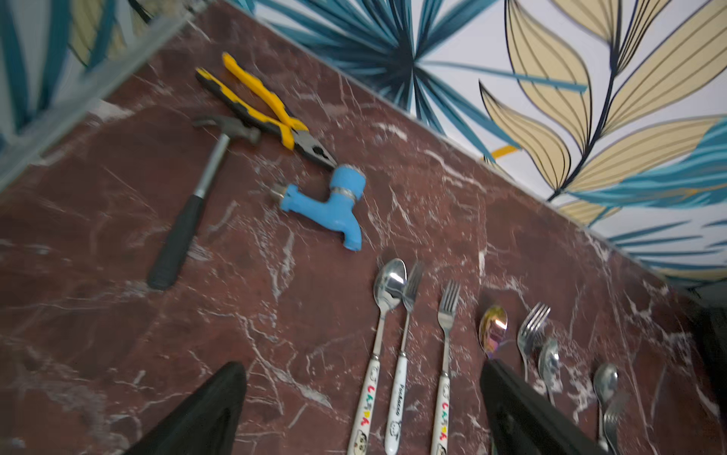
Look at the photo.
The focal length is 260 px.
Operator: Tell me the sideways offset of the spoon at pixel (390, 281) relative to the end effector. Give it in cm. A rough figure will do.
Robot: right by 3
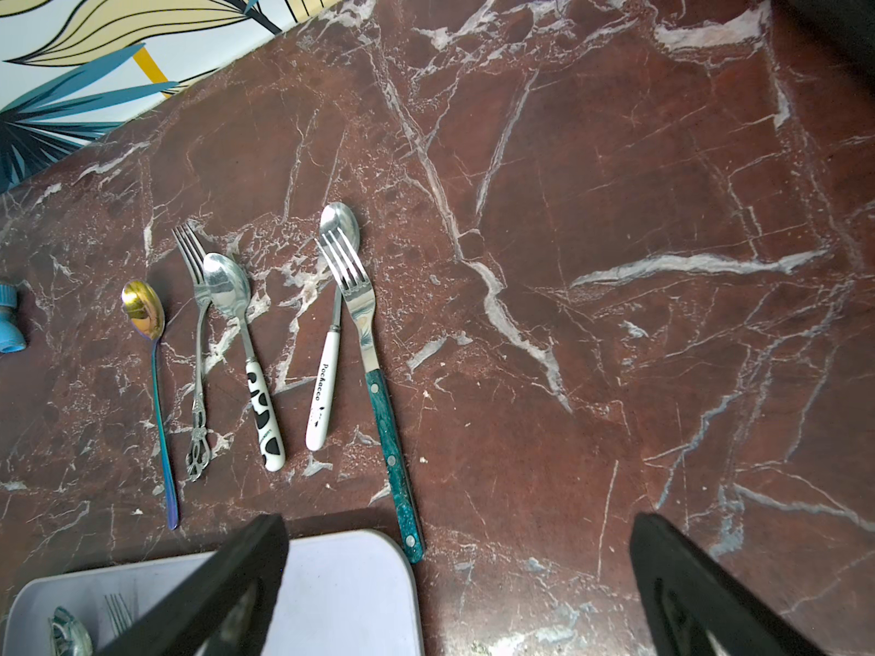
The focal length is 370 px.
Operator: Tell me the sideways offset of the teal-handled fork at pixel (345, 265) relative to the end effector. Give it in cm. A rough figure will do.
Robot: left by 9
